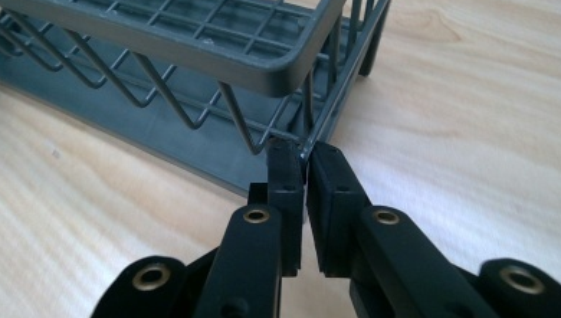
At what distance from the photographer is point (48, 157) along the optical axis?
0.588 ft

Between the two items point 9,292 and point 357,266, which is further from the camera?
point 9,292

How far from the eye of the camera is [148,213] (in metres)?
0.158

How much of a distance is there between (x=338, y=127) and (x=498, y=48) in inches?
4.11

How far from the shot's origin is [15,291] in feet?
0.484

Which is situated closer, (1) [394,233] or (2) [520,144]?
(1) [394,233]

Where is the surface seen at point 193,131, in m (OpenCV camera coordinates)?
(-0.046, -0.014, 0.164)

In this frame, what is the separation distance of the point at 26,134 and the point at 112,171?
7.0 centimetres

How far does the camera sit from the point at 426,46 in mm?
183

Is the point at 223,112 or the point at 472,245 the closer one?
the point at 472,245

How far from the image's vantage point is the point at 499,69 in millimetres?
172

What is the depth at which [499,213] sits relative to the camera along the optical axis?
14.0cm

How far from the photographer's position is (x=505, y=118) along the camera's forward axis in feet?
0.522

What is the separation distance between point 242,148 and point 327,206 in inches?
3.32

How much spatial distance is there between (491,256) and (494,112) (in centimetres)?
7.4

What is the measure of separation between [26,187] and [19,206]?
0.036ft

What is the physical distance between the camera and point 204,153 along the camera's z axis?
160 mm

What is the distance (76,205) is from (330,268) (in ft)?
0.483

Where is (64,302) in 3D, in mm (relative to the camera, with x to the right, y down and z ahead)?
(-101, 67, 144)

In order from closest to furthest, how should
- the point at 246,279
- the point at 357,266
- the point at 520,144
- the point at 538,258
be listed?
the point at 246,279, the point at 357,266, the point at 538,258, the point at 520,144

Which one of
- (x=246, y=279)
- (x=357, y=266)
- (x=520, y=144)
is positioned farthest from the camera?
(x=520, y=144)

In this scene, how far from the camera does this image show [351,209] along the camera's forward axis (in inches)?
2.98

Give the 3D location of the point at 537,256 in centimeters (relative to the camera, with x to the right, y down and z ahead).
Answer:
(10.7, 4.1, 13.2)
